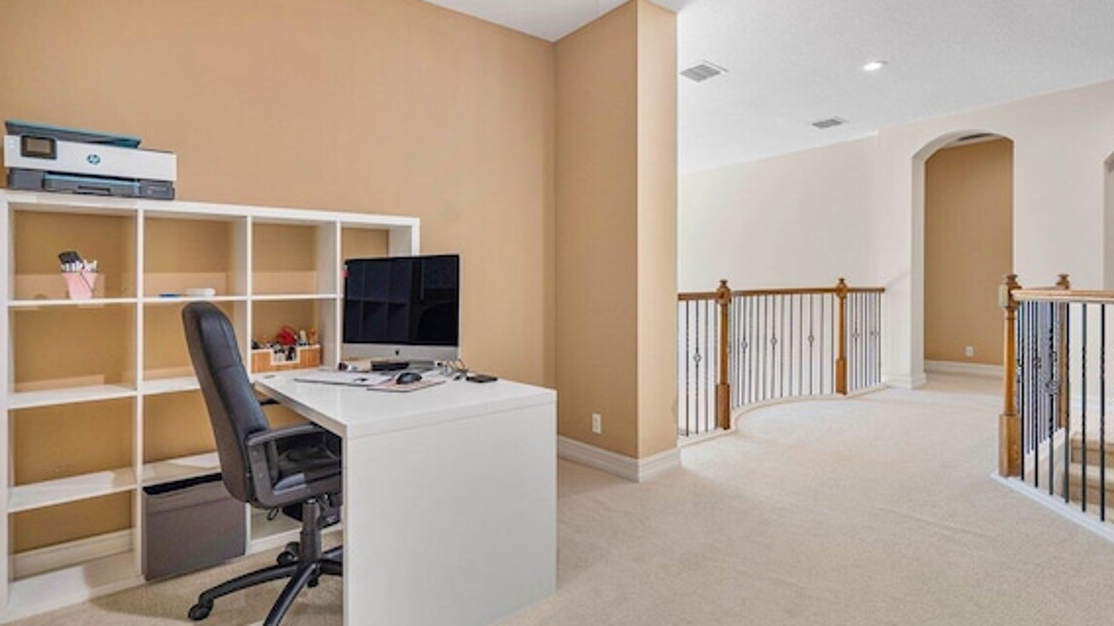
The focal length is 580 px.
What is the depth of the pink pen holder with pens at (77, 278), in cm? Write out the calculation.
Edge pixels: (75, 250), (75, 300)
Real span ≈ 19.0 cm
Span in the image = 300 − 250 = 50 px
Depth = focal length × real span / span in the image = 580 × 19.0 / 50 = 220.4 cm
